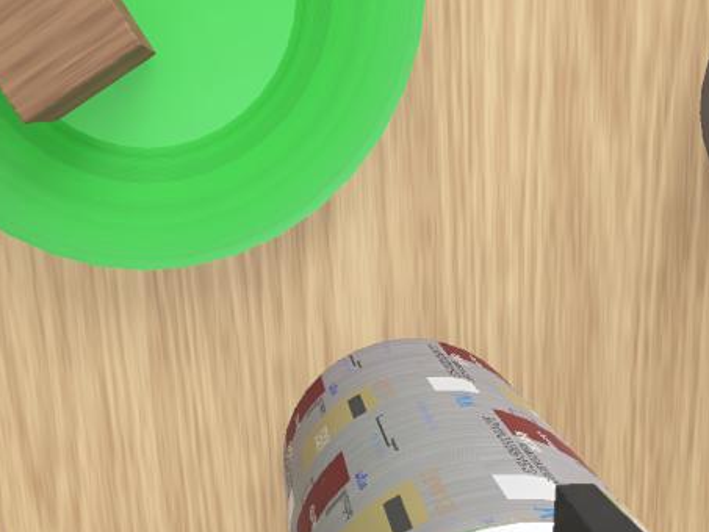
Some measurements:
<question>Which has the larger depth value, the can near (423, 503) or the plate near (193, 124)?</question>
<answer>the plate</answer>
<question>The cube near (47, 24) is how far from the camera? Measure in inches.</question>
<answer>6.6 inches</answer>
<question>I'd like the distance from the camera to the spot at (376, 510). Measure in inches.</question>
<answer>5.8 inches</answer>
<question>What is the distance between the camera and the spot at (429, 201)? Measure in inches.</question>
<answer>8.9 inches</answer>
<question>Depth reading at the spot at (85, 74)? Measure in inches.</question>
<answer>6.7 inches</answer>
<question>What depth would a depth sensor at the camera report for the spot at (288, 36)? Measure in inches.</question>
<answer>8.2 inches</answer>
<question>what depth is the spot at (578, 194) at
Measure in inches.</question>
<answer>9.1 inches</answer>
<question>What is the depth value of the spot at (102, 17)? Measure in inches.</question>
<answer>6.6 inches</answer>
